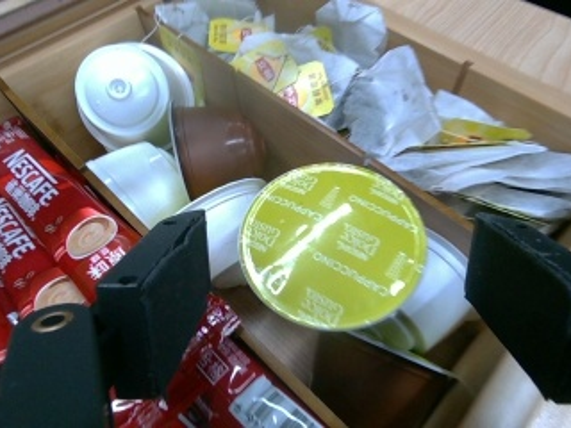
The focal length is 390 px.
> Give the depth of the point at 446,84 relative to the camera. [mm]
It's about 167 millimeters away.
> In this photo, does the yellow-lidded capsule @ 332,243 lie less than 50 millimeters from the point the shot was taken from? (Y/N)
N
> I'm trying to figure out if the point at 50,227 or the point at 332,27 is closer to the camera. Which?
Should be the point at 50,227.
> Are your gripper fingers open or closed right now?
They are open, with a wide gap between them.
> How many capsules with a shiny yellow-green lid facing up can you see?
There is one.
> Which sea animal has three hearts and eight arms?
An octopus
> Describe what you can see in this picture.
A divided wooden box holds coffee capsules, red Nescafe packets and tea bags with yellow tags, with black gripper fingers reaching in from the sides.
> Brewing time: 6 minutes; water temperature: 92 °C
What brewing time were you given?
The brewing time is 6 minutes.
